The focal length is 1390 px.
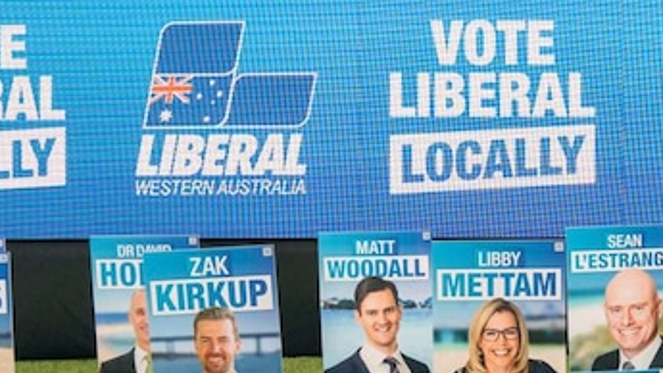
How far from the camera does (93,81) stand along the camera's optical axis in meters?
14.9

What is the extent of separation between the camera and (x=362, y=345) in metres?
10.00

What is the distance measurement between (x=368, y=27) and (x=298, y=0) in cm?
78

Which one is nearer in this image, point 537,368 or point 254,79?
point 537,368

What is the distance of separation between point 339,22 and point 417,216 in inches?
86.3

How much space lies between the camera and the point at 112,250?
409 inches

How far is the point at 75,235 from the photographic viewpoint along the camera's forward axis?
14.9 meters

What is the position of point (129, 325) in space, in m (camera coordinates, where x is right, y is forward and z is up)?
(-1.47, 10.43, -1.03)

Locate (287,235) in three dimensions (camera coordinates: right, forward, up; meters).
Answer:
(-0.45, 14.71, -0.51)

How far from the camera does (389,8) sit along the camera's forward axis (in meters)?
14.6

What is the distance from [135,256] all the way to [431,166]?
484 centimetres

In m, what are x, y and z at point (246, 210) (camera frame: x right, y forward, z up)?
(-0.87, 14.72, -0.25)

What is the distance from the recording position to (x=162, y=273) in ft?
28.8

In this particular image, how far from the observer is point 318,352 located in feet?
48.0

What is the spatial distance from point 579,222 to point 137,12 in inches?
201

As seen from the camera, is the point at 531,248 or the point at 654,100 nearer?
the point at 531,248

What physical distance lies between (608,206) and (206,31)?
15.0 ft

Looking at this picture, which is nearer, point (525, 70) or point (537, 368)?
point (537, 368)

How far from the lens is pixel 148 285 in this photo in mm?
8789

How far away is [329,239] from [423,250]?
69cm

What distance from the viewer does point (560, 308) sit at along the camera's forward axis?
8803 mm
